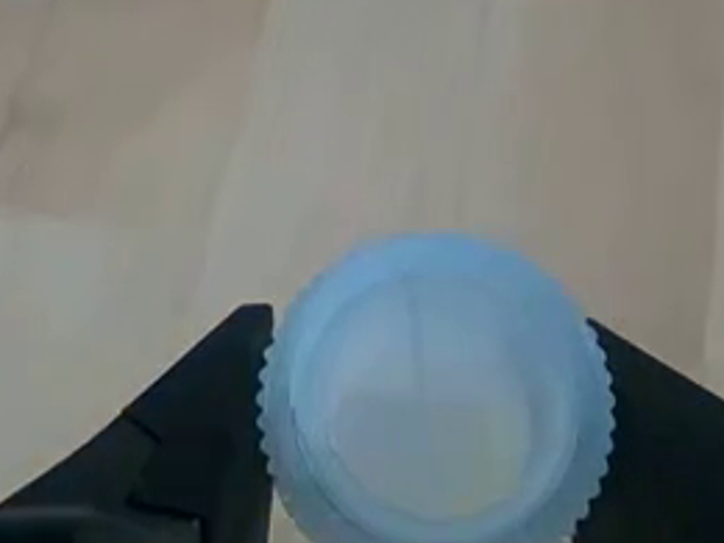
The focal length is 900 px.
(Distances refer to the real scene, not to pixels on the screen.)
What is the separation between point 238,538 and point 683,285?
12.3cm

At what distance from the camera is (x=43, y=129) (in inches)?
7.28

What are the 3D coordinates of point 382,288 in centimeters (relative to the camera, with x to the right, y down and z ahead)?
(0.2, 0.1, 8.4)

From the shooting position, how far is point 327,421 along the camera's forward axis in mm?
81

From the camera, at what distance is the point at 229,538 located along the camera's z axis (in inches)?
2.45

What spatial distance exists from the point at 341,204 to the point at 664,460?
11.0cm

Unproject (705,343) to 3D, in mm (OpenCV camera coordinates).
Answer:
(61, 13, 163)

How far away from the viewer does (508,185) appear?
17.4cm

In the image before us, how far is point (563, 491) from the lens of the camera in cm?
8.0

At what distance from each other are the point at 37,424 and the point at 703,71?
5.72 inches

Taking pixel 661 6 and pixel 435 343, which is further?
pixel 661 6

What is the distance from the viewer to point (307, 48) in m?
0.19

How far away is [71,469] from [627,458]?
4.6cm

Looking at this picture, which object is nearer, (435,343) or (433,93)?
(435,343)

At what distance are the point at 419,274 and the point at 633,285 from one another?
93 mm

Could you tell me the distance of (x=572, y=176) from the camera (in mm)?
174

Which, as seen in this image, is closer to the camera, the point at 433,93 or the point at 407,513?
the point at 407,513

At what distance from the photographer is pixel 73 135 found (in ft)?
0.60

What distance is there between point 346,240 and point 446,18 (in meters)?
0.05

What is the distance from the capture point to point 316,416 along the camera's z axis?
0.265ft

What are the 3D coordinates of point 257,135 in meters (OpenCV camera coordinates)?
(-0.021, -0.028, 0.181)
